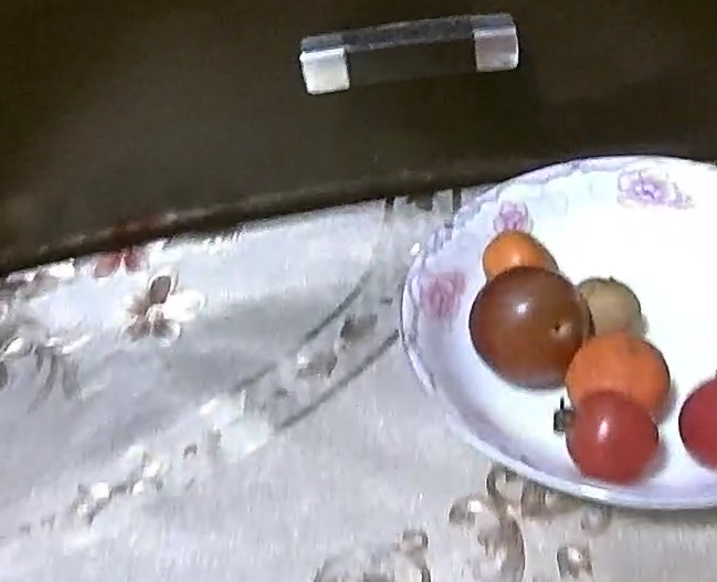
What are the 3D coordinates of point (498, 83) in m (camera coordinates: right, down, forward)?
(0.060, -0.094, 0.355)

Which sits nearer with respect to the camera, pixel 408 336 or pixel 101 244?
pixel 408 336

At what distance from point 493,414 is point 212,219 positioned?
0.612 feet

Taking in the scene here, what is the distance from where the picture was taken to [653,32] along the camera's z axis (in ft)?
1.111

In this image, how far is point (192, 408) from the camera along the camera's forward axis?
0.316 meters

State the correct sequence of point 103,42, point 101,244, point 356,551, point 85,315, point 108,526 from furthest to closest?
point 101,244
point 85,315
point 103,42
point 108,526
point 356,551

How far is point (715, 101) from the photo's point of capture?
14.05 inches

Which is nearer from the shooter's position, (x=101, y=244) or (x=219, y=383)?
(x=219, y=383)

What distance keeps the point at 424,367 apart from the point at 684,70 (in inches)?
7.72

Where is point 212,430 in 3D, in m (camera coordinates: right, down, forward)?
(-0.056, 0.051, 0.306)

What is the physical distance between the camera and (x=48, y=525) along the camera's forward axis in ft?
0.924

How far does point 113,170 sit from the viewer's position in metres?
0.375

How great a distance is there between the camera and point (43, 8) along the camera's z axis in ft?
1.060

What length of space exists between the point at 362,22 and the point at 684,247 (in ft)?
0.539

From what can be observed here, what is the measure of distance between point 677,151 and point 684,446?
0.597ft

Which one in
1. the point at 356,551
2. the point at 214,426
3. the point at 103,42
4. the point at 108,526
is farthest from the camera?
the point at 103,42

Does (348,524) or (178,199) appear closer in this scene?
(348,524)

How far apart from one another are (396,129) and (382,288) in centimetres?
7.5

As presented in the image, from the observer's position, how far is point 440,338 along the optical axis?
293mm

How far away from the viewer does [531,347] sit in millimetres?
269

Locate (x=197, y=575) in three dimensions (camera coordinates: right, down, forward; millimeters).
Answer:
(-55, 92, 257)

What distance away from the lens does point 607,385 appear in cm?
25.1

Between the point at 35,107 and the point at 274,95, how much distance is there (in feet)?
0.360
